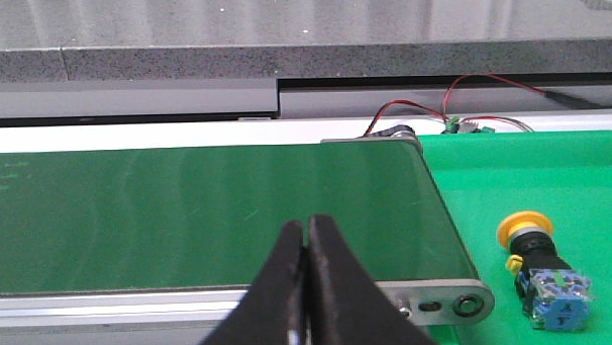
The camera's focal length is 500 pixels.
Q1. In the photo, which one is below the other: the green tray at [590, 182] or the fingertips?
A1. the fingertips

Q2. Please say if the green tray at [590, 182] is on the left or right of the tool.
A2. right

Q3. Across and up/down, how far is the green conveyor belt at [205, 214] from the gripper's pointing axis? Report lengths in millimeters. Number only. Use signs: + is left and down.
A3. 66, 95

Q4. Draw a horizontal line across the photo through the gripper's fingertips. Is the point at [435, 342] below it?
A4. yes

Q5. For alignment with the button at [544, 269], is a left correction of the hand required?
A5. no

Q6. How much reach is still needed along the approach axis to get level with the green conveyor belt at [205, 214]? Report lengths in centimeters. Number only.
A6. 17.5

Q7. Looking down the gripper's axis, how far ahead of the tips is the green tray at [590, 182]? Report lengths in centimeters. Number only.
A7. 30.9

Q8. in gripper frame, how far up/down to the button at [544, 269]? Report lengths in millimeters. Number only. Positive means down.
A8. 128

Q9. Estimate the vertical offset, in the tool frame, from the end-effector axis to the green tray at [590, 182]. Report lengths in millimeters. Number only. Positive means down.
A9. 140

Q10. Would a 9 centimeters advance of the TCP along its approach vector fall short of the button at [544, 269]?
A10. yes

